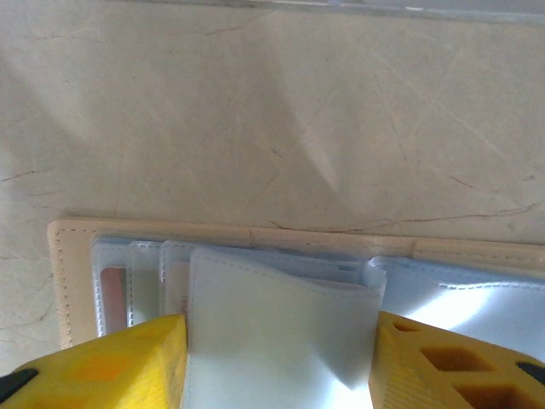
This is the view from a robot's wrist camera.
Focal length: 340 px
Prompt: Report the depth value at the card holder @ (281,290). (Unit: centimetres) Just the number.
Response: 7.8

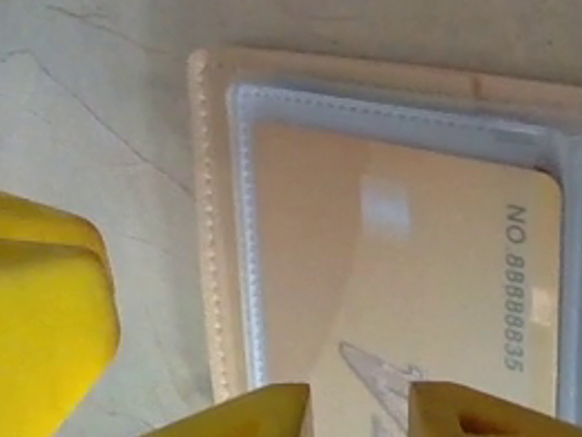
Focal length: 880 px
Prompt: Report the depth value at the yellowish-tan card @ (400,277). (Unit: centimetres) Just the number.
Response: 13.7

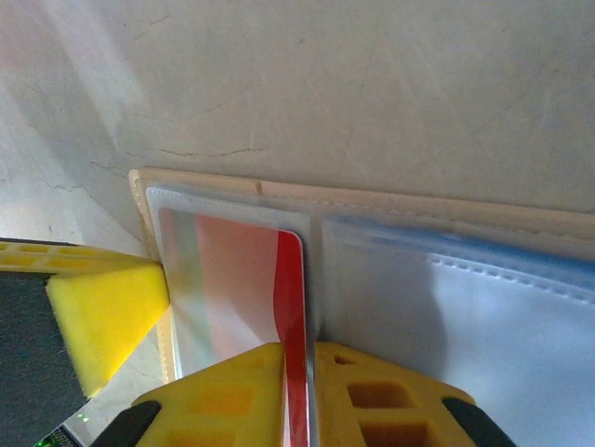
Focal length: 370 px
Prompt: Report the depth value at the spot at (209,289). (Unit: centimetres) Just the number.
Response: 11.3

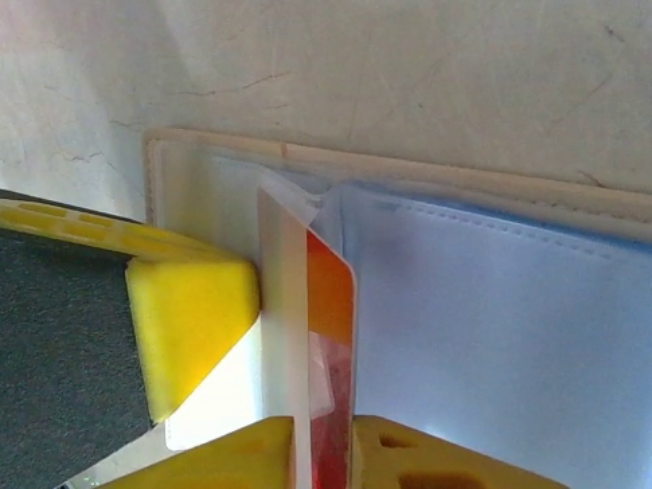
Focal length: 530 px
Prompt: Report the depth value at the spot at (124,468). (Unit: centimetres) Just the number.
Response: 25.7

